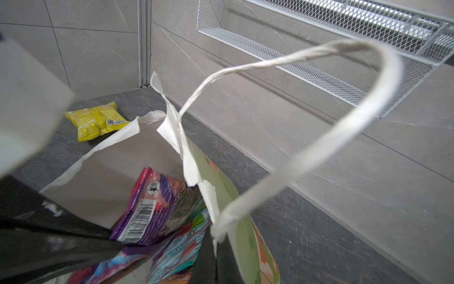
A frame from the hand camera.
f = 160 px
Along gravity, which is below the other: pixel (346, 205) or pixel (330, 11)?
pixel (346, 205)

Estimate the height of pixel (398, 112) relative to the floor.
28.7 centimeters

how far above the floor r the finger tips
25.5 centimeters

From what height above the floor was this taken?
35.1 centimeters

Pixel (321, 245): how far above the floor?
0.0 centimeters

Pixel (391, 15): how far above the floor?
41.2 centimeters

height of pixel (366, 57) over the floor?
35.0 centimeters

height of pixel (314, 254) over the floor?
0.0 centimeters

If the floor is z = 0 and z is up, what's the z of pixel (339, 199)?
4.0 centimeters

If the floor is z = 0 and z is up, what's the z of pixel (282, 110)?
17.6 centimeters

